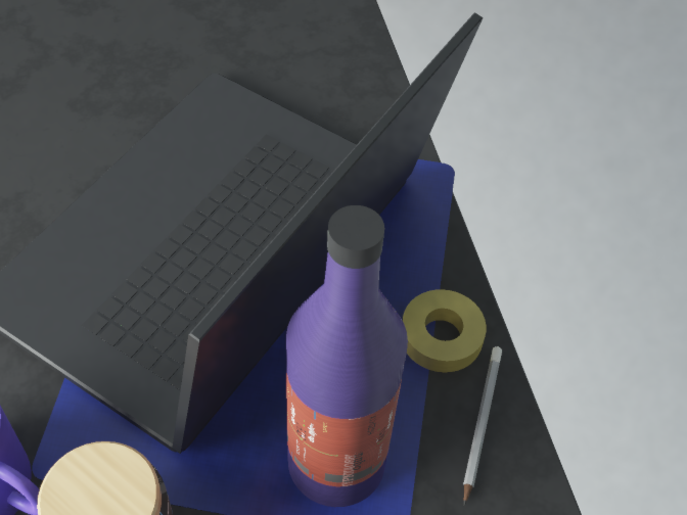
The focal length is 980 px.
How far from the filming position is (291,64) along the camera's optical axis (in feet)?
3.344

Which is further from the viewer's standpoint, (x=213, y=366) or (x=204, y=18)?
(x=204, y=18)

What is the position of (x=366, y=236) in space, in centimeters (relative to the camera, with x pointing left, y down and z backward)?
(-1.2, -1.1, -51.7)

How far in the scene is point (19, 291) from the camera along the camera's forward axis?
82.9 cm

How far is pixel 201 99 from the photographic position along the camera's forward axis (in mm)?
968

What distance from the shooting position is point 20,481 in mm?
660

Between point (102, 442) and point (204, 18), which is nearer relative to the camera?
point (102, 442)

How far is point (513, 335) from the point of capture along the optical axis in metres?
1.855

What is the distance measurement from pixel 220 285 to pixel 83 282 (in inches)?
4.66

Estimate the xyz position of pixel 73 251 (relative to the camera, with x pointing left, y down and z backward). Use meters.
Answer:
(0.238, -0.005, -0.855)

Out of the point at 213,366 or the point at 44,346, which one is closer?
the point at 213,366

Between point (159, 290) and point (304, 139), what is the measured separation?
0.215 meters

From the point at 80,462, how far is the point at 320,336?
0.647 ft

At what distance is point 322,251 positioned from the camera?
75.7 centimetres

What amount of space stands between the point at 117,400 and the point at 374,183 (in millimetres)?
267

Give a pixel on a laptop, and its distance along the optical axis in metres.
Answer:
(195, 239), 0.867 metres

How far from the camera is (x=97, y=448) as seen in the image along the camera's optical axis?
0.653 metres

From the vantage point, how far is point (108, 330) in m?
0.809

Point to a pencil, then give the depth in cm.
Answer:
[482,422], 78.3 cm

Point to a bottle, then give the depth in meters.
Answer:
[345,369], 0.583 meters
